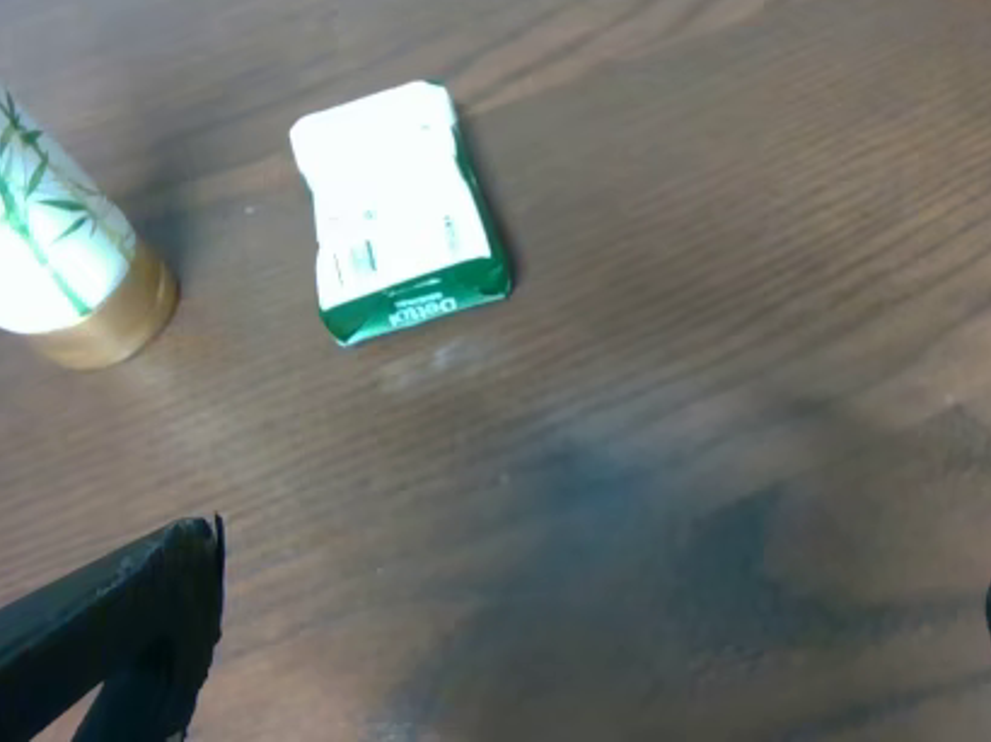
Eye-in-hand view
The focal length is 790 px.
(1) Would the green-white packet make it through a 35mm-wide passage?
Solution: No
